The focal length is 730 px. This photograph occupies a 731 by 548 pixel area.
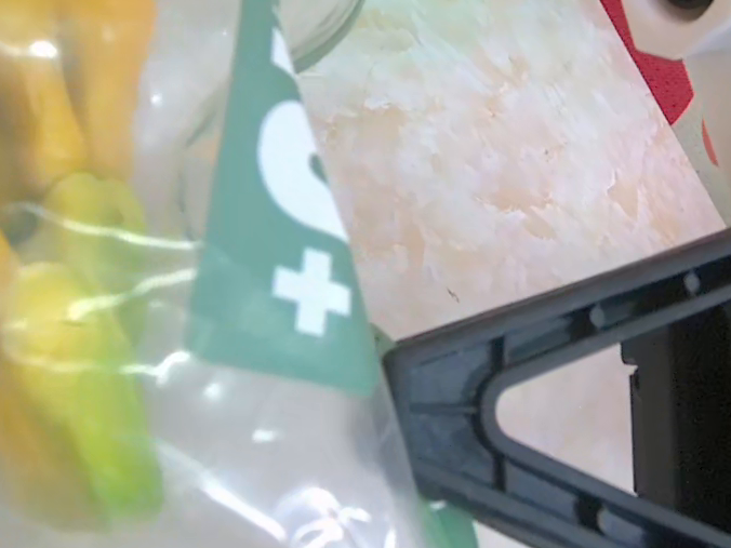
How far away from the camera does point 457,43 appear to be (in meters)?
0.409

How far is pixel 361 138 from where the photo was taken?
0.327m

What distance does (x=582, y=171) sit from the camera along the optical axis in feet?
1.437

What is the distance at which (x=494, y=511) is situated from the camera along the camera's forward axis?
0.094 m

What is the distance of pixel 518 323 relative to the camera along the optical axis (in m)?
0.099

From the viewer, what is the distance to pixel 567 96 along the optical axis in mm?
464

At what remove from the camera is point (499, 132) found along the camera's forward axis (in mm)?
398

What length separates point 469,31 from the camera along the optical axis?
0.422 metres

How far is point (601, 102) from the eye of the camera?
49.8cm
